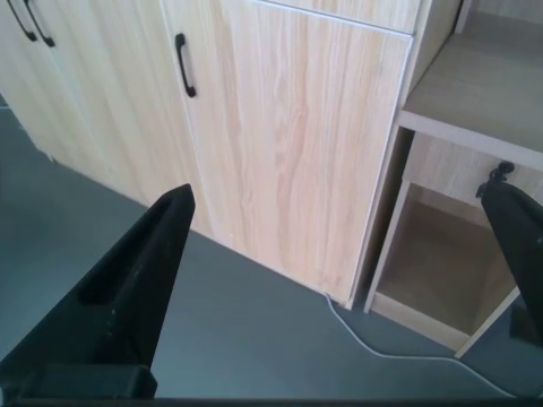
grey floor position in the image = column 268, row 338
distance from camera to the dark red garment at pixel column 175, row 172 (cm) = Not in view
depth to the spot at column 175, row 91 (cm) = 83
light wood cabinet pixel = column 292, row 124
